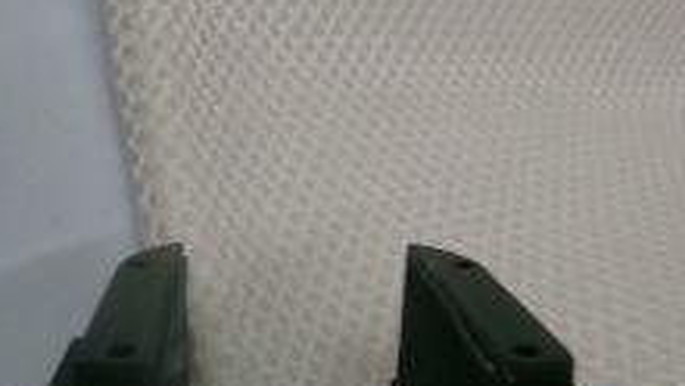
**Give me the range from the camera to point (x=459, y=275). Roughly is fine. Use a full sentence.**
The z-distance from the camera to point (x=459, y=275) is 10 centimeters.

**what depth is point (x=91, y=291) at
Roughly is fine. Use a full sentence.**
By my estimate, point (x=91, y=291) is 13 centimeters from the camera.

**Find the distance between point (x=353, y=169) and the camera. Roughly is fine. Use a full sentence.**
Measured from the camera, point (x=353, y=169) is 16 centimeters away.

**which is nearer, point (x=216, y=126) or point (x=291, y=63)
Use a full sentence.**
Point (x=216, y=126) and point (x=291, y=63) differ in depth, and the closer of them is point (x=216, y=126).

**does the camera sit more than 40 centimeters from point (x=359, y=60)**
No

**I'd like the distance from the camera to point (x=518, y=247). Roughly is fine. Use a full sentence.**
The distance from the camera to point (x=518, y=247) is 17 centimeters.

**Measure the straight-line distance from point (x=291, y=63) to point (x=459, y=275). Roughly is fine. Use a full sentence.**
The direct distance between point (x=291, y=63) and point (x=459, y=275) works out to 9 centimeters.

